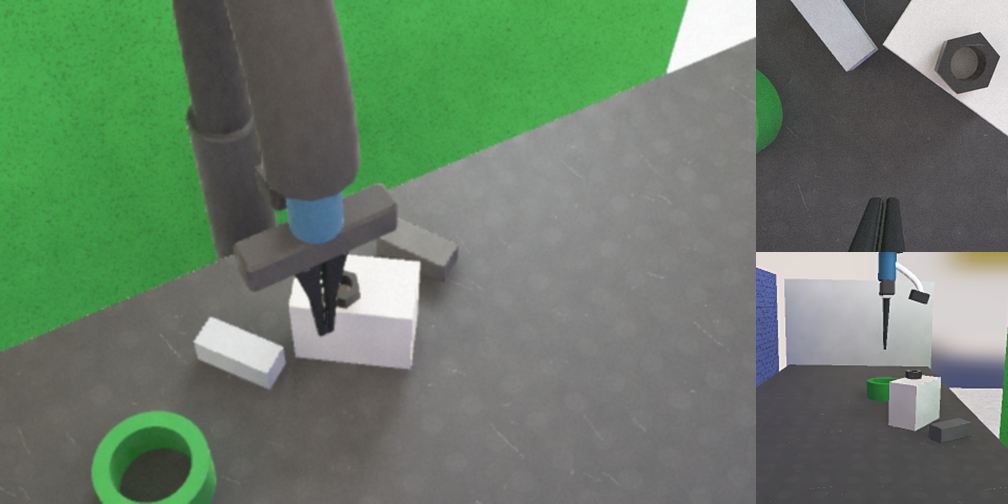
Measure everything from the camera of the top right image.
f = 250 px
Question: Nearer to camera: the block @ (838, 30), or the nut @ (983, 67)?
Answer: the nut

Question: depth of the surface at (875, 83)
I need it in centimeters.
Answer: 26.6 centimeters

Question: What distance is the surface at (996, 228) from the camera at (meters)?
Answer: 0.303 meters

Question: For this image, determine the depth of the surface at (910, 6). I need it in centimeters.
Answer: 15.3 centimeters

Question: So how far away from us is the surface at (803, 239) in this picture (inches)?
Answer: 13.1 inches

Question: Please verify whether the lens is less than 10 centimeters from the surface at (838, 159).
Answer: no

